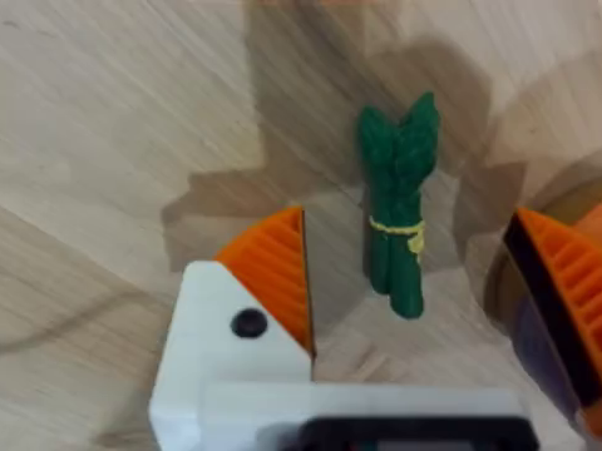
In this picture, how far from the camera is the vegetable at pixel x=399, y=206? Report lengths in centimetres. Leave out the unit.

18.7

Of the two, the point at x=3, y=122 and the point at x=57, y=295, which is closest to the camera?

point at x=3, y=122

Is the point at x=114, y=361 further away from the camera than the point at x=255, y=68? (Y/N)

Y

